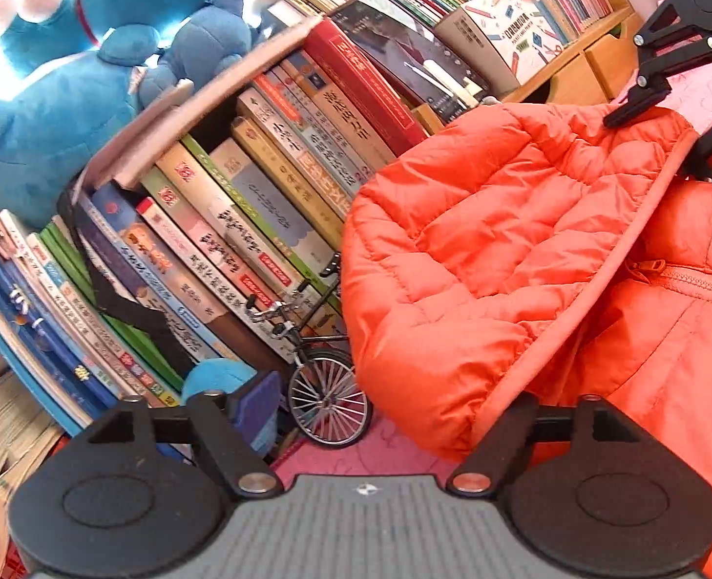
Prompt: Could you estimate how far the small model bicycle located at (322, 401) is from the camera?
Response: 9.4 inches

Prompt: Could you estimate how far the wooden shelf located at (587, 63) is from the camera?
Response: 11.7 inches

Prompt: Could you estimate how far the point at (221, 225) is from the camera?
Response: 10.0 inches

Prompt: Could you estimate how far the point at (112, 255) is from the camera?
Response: 8.6 inches

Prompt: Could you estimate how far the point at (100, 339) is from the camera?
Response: 8.2 inches

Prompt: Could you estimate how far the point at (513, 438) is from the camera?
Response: 2.9 inches

